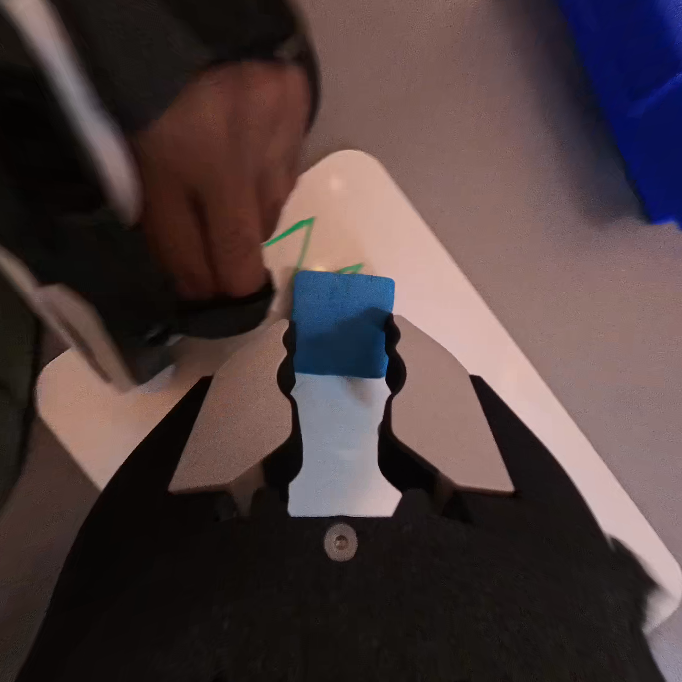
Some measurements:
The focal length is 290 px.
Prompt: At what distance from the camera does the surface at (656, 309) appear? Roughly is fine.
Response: 0.17 meters

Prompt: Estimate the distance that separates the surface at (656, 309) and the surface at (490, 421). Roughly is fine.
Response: 0.17 meters

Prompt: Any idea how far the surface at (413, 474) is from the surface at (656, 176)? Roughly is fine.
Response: 0.20 meters

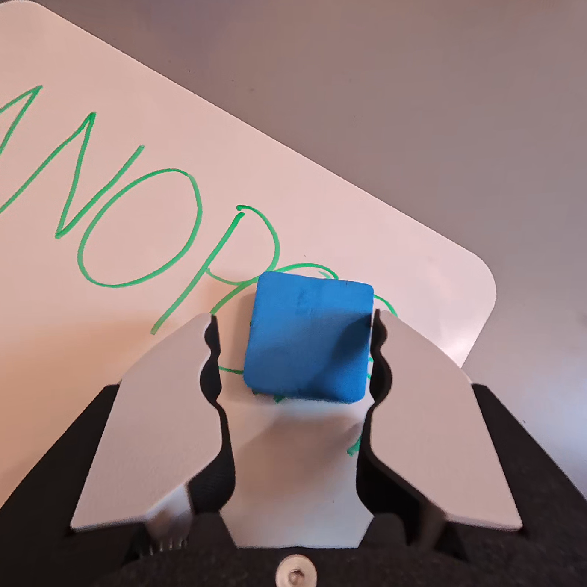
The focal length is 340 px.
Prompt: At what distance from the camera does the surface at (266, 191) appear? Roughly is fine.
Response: 0.19 meters

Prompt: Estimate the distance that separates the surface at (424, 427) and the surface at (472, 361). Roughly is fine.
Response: 0.10 meters

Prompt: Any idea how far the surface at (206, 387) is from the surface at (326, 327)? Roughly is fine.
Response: 0.06 meters

